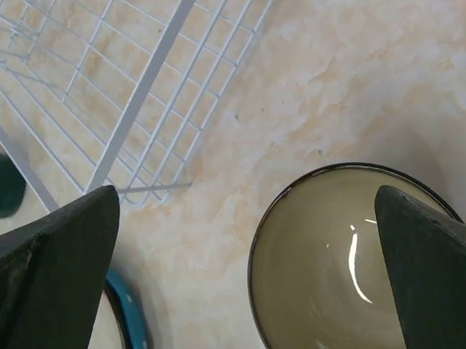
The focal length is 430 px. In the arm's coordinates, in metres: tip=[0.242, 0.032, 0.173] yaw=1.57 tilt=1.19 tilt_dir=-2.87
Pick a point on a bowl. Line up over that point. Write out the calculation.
Bowl: at (321, 291)
Where the gripper would land: (388, 214)
Error right in the image ≈ -0.039 m
Error up in the image ≈ -0.048 m
Image right, in the arm's axes = (cos(yaw), sin(yaw)) = (cos(1.57), sin(1.57)) = (0.001, 1.000)
Image up, in the arm's axes = (-sin(yaw), cos(yaw)) = (-1.000, 0.001)
Move = error right × image right + error up × image up = -0.039 × (0.001, 1.000) + (-0.048) × (-1.000, 0.001) = (0.048, -0.039) m
New position = tip + move = (0.242, 0.032) + (0.048, -0.039) = (0.290, -0.007) m
Distance to move = √(0.048² + (-0.039)²) = 0.062 m
Already lined up (within 0.02 m)? 0.062 ≥ 0.02, so no
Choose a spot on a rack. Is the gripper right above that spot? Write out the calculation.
Rack: at (105, 37)
Where the gripper would land: (388, 214)
Error right in the image ≈ -0.304 m
Error up in the image ≈ 0.206 m
Image right, in the arm's axes = (cos(yaw), sin(yaw)) = (cos(1.57), sin(1.57)) = (0.001, 1.000)
Image up, in the arm's axes = (-sin(yaw), cos(yaw)) = (-1.000, 0.001)
Move = error right × image right + error up × image up = -0.304 × (0.001, 1.000) + 0.206 × (-1.000, 0.001) = (-0.206, -0.304) m
New position = tip + move = (0.242, 0.032) + (-0.206, -0.304) = (0.036, -0.272) m
Distance to move = √((-0.206)² + (-0.304)²) = 0.367 m
Lined up (within 0.02 m)? 0.367 ≥ 0.02, so no
